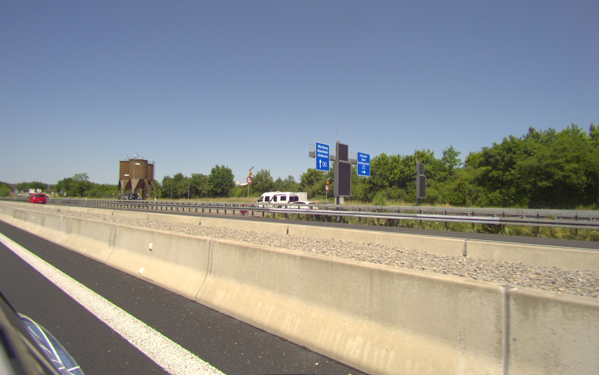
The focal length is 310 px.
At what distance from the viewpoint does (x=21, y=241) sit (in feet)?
32.8

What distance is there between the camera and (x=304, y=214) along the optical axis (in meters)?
22.9

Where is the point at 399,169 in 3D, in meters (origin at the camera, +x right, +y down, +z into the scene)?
(20.27, -3.18, 60.23)

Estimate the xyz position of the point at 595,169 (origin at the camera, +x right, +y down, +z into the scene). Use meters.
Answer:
(34.73, -1.94, 35.96)

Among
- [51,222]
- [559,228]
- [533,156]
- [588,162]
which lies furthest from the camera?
[533,156]

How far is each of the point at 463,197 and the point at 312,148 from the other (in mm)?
26292

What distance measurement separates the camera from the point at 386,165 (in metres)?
65.8

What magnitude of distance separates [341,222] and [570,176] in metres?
33.8

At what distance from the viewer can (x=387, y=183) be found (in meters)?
64.4

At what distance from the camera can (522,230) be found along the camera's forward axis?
49.0 ft

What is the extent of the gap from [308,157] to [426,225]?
23499 millimetres

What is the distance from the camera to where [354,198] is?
71.3 m

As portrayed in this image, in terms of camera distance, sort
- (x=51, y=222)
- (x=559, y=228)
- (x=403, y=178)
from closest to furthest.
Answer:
1. (x=51, y=222)
2. (x=559, y=228)
3. (x=403, y=178)

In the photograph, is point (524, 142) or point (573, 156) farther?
point (524, 142)

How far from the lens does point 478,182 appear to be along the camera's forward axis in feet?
160

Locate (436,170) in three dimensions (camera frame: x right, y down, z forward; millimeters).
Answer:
(25760, -2789, 56618)

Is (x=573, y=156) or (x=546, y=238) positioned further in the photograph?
(x=573, y=156)

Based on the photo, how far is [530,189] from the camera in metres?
42.0

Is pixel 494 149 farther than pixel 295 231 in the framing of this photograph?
Yes

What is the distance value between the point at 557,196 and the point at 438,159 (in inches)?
757

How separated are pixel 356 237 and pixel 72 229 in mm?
9715

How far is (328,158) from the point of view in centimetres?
4128

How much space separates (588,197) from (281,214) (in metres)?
37.4
